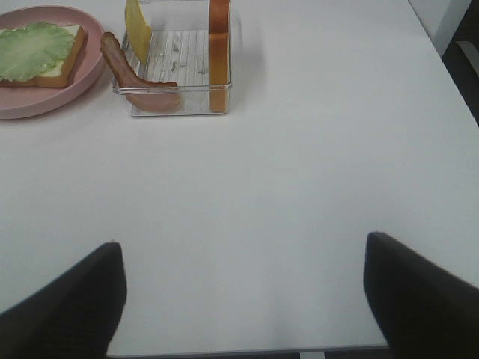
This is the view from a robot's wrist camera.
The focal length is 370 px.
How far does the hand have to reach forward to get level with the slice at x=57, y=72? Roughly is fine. about 15 inches
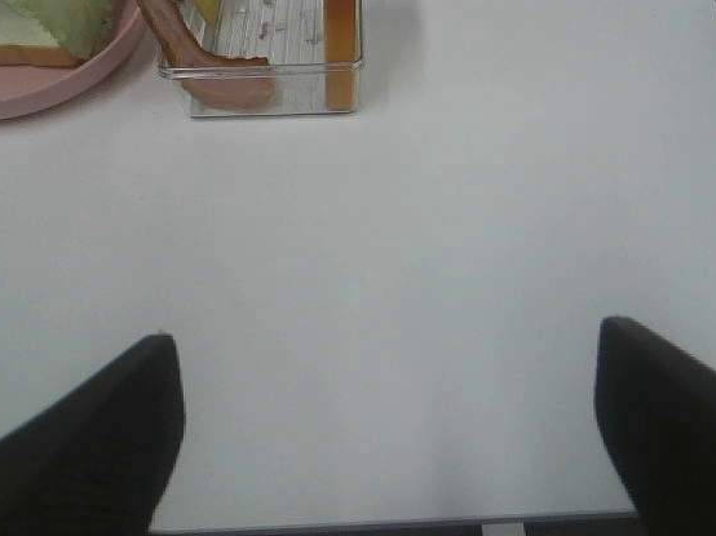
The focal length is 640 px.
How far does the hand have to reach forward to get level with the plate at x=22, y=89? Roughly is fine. about 15 inches
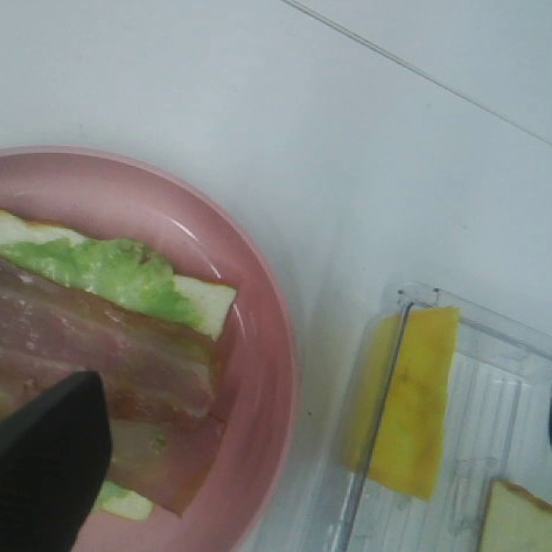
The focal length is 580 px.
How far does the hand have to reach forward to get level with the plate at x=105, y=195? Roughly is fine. about 7 inches
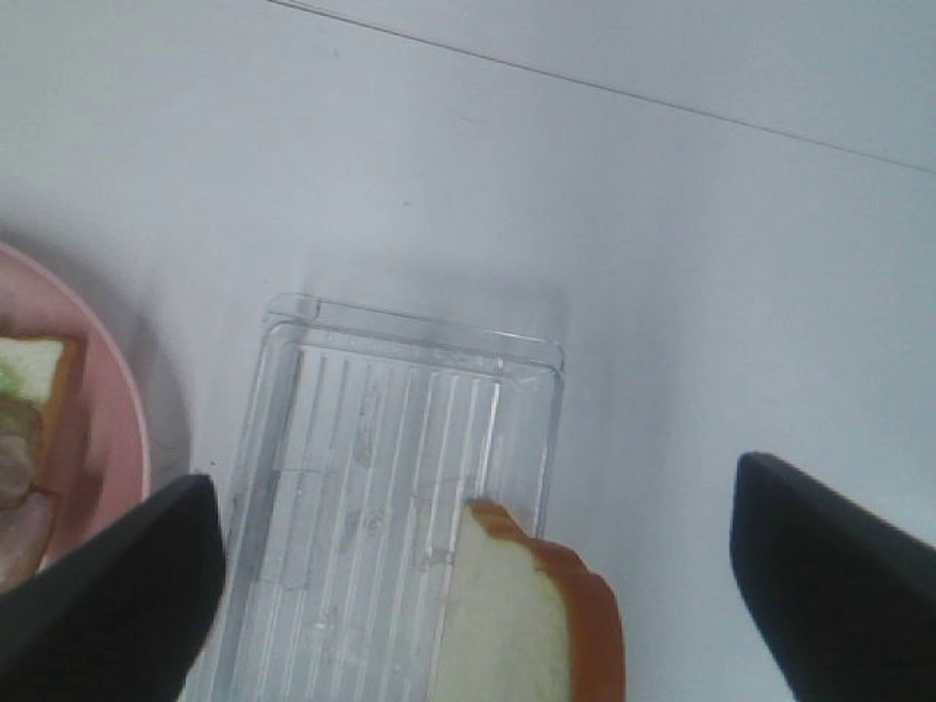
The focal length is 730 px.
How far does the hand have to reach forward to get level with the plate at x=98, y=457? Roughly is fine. about 7 inches
